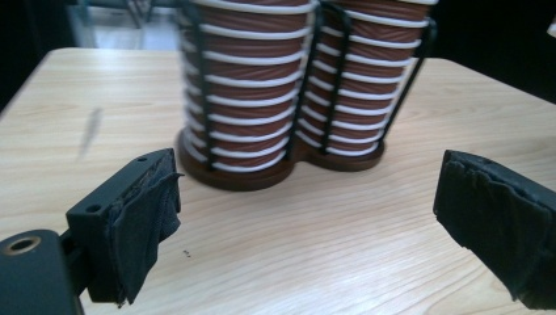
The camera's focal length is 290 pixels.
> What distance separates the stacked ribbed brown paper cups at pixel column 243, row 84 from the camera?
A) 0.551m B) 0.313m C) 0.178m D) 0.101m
C) 0.178m
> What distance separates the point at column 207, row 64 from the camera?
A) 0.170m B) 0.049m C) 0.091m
A) 0.170m
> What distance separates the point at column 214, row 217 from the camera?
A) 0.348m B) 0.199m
B) 0.199m
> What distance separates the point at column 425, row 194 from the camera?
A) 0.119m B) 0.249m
B) 0.249m
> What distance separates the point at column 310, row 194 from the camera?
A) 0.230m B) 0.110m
A) 0.230m
